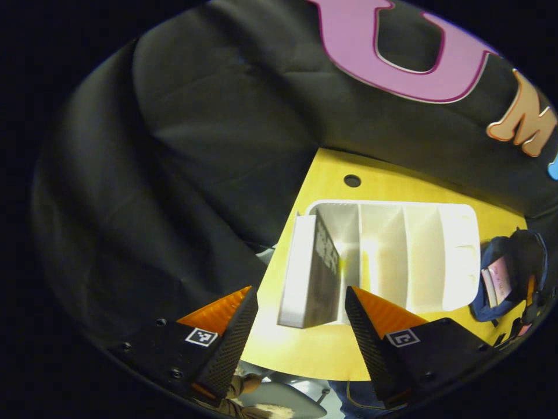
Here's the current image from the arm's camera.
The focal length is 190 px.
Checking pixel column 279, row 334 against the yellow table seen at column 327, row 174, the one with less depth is pixel column 279, row 334.
